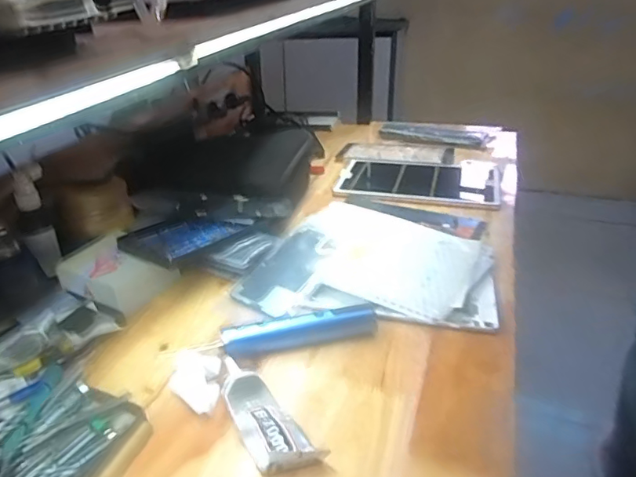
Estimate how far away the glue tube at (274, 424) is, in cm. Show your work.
Edges: (225, 358), (318, 463)
True size ≈ 11.6 cm
Size in the image = sqrt((318 - 225)^2 + (463 - 358)^2) = 140 px
Focal length ≈ 500 px
Depth = focal length * true size / size in the image = 500 * 11.6 / 140 = 41.4 cm
